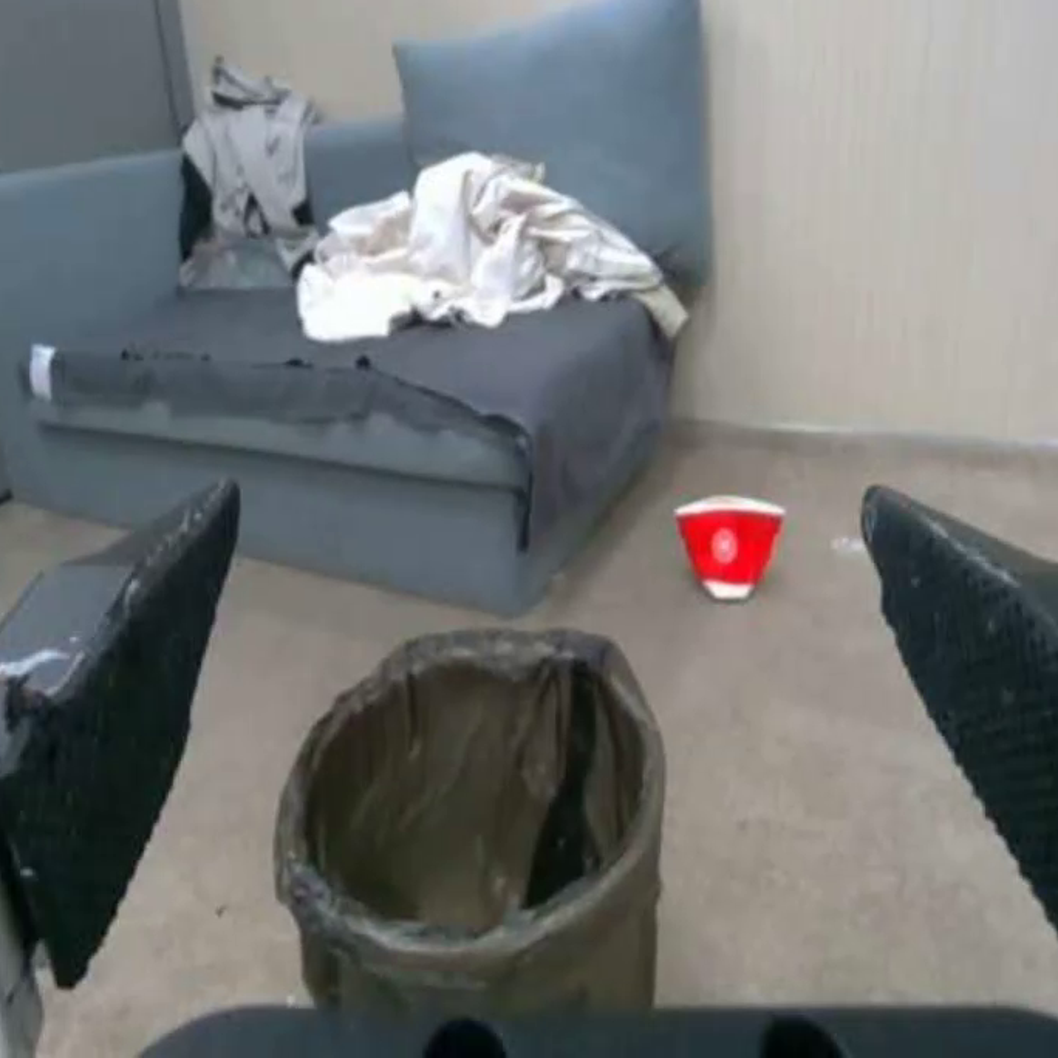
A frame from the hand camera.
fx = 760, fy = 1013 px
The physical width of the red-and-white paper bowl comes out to 13.2 cm.
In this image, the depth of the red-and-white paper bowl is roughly 111.9 cm.
